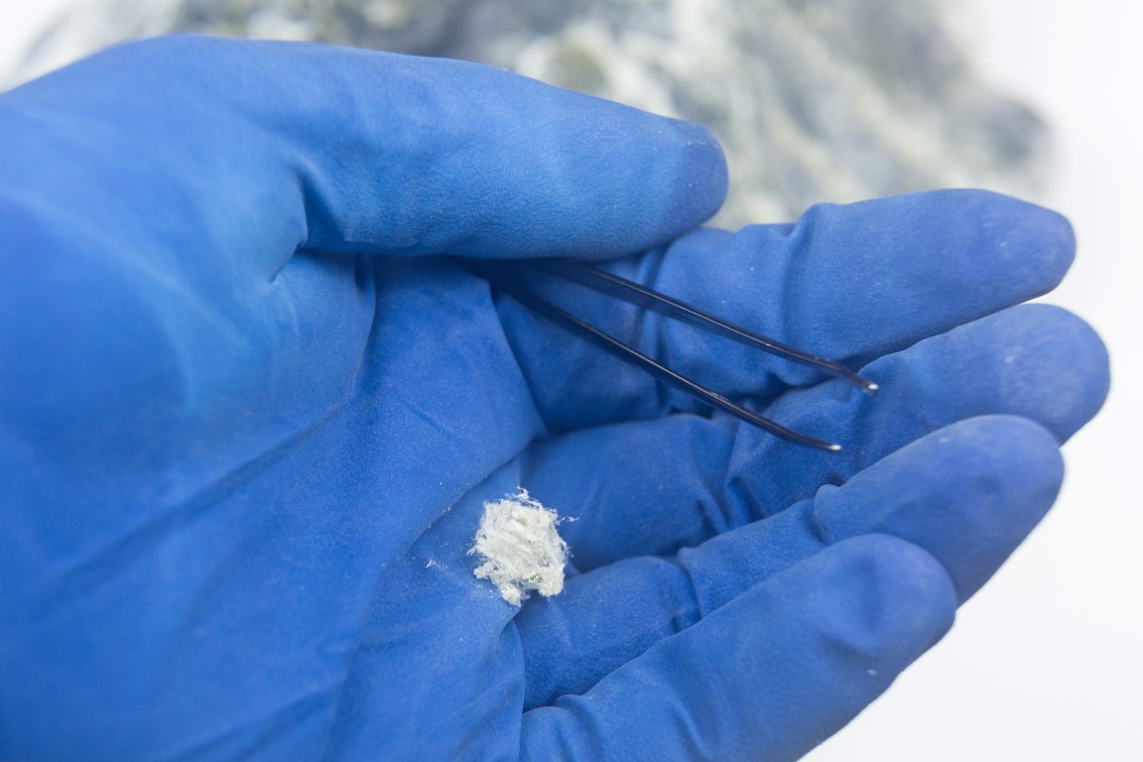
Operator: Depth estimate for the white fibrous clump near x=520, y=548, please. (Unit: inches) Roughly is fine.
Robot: 7in
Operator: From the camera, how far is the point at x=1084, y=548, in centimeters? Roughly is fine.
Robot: 24cm
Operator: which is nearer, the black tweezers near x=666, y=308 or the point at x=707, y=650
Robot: the point at x=707, y=650
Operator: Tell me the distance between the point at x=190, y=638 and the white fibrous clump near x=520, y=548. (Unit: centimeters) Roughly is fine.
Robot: 5cm
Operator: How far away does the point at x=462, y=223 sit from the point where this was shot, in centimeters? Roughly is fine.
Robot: 16cm
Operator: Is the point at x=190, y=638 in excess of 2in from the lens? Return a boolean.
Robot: true
